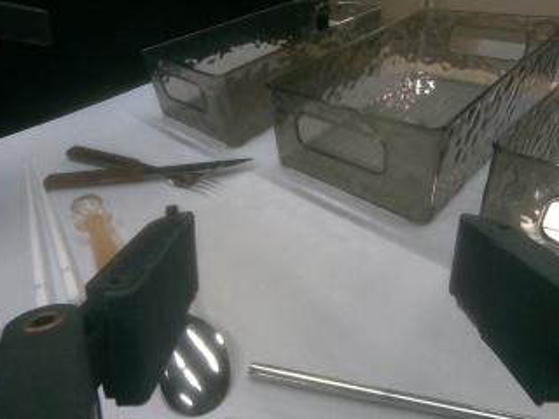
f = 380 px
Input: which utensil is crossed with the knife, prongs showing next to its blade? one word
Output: Fork
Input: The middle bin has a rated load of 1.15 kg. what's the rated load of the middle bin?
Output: The middle bin is rated for 1.15 kg.
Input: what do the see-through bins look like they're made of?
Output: Smoky tinted plastic
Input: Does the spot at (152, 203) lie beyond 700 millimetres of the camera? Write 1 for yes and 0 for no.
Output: 0
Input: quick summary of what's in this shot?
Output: A black gripper reaches over a white surface with a knife, fork, spoon, thin white sticks and a metal rod, with three see-through bins behind them.
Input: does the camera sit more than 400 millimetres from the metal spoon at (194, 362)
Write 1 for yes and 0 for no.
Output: 0
